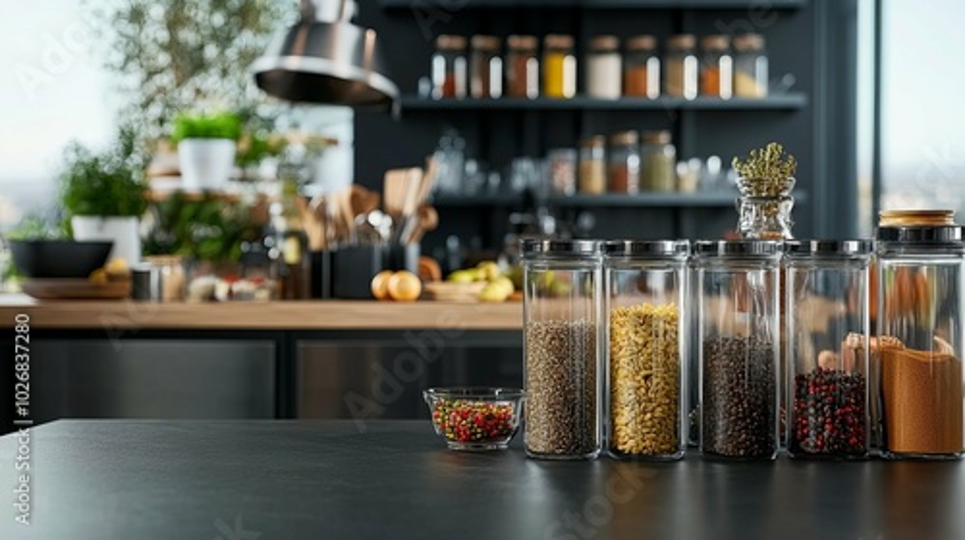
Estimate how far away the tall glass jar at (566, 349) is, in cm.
154.3
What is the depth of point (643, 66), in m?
5.824
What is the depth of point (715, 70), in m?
5.805
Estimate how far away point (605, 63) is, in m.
5.824
